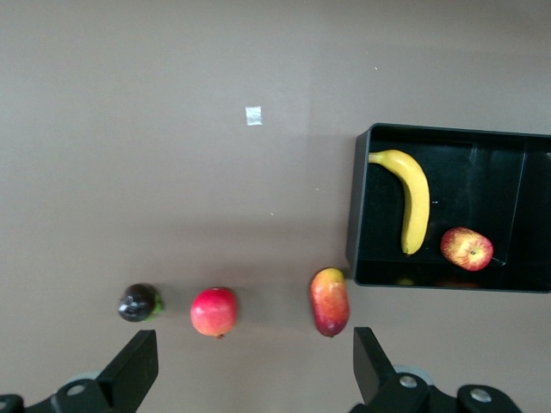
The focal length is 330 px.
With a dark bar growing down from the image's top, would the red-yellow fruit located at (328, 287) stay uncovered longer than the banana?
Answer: yes
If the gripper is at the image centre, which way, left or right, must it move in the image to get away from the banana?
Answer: left
